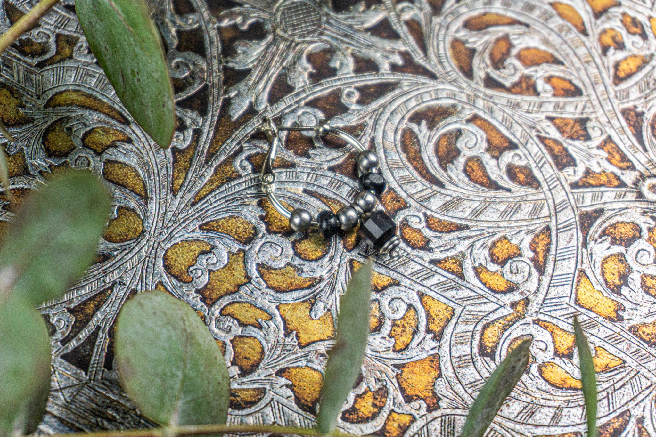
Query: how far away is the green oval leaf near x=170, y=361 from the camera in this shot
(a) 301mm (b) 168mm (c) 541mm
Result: b
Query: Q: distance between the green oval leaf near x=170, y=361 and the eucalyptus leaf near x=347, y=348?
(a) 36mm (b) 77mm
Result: a
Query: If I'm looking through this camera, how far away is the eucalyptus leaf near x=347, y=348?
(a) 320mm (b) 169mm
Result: b
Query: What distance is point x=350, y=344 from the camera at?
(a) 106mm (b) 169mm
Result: b
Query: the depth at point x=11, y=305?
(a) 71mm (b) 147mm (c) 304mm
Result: b
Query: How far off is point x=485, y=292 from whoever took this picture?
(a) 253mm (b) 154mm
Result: a
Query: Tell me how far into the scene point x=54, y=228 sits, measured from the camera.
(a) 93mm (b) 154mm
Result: b
